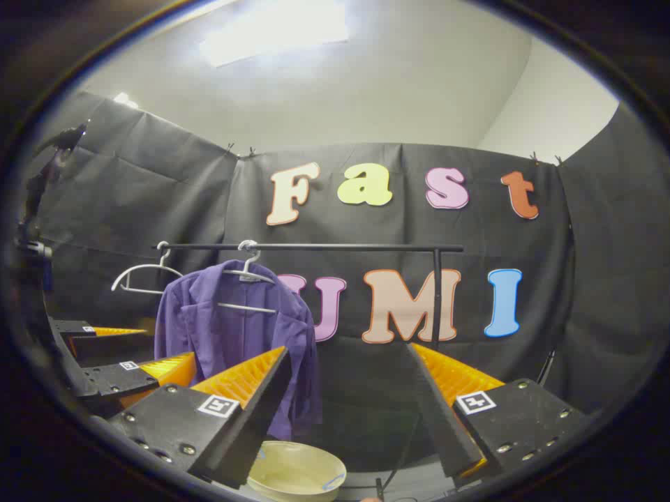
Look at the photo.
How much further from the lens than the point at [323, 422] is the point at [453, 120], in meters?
0.711
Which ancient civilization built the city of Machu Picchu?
The Inca civilization built Machu Picchu.
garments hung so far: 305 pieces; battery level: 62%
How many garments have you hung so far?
305 pieces
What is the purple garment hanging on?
A light-coloured hanger on a rail
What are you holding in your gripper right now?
Nothing, the gripper is empty
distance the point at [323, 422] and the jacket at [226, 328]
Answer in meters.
0.673
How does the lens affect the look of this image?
The wide fisheye lens bends the view and leaves dark, rounded edges around it.
